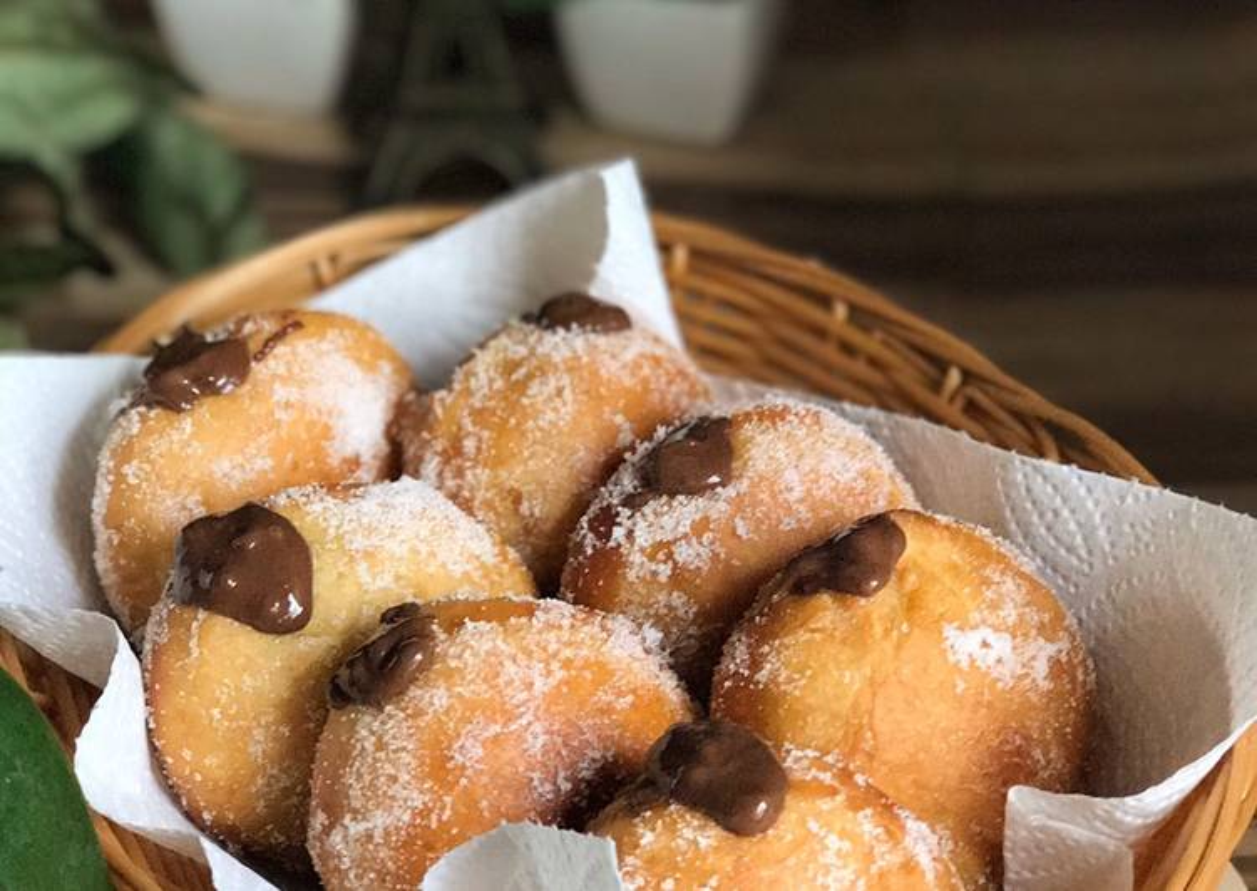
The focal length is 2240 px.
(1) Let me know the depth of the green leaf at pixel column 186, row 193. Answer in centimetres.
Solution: The camera is 81.5 cm from the green leaf at pixel column 186, row 193.
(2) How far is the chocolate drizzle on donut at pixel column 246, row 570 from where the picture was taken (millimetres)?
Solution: I'd say 403 mm.
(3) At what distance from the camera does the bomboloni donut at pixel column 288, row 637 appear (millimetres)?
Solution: Approximately 409 mm.
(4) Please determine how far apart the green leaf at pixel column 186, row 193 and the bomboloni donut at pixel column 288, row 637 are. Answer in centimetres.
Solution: Close to 43.7 cm.
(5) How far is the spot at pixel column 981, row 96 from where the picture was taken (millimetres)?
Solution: Looks like 957 mm.
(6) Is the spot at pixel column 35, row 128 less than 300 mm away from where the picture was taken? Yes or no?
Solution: No
